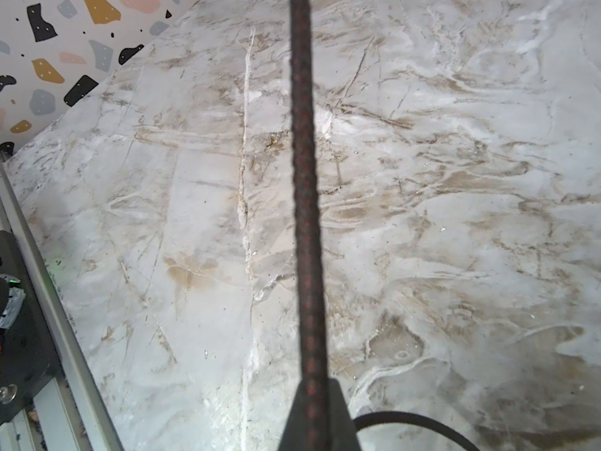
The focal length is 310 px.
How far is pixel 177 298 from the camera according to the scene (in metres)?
0.277

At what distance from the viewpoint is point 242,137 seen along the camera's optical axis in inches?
13.43

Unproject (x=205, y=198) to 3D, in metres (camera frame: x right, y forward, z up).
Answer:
(-0.093, 0.318, 0.025)

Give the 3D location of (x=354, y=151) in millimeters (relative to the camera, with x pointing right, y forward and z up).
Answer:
(51, 290, 65)

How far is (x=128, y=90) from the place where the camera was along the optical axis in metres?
0.453

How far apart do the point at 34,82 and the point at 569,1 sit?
2.305 feet

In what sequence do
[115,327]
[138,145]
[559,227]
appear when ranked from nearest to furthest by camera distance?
[559,227] → [115,327] → [138,145]

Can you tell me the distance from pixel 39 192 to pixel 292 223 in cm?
34.0

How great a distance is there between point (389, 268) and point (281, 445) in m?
0.177

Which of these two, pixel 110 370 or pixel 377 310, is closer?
pixel 377 310

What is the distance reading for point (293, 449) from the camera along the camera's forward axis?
6.8cm

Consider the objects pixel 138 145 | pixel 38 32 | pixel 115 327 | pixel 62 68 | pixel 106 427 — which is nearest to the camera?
pixel 106 427

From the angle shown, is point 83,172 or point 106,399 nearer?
point 106,399

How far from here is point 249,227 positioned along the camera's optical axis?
287 millimetres

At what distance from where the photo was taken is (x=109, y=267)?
0.315 meters

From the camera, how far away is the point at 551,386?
0.175 metres

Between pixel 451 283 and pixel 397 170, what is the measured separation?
0.100m

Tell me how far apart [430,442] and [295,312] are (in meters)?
0.114

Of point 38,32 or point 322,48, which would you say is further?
point 38,32

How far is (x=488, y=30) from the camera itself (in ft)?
1.007

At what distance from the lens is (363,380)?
0.206 meters

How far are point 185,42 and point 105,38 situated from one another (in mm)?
162

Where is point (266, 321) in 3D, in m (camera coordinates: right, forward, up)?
(-0.025, 0.244, -0.069)
